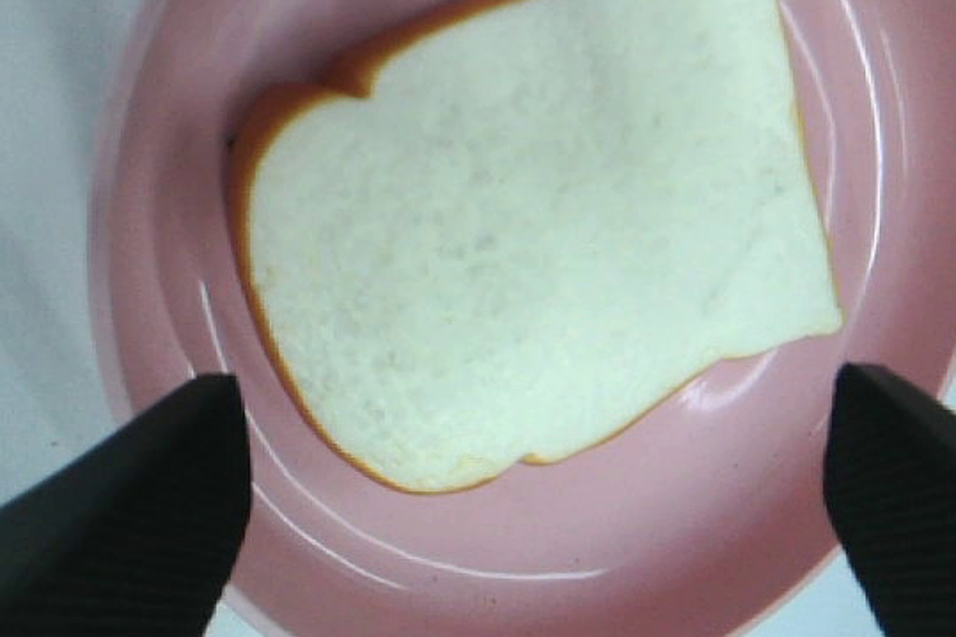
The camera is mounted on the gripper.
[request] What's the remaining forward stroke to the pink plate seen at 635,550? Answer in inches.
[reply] 3.3
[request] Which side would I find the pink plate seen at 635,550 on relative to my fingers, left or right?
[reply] right
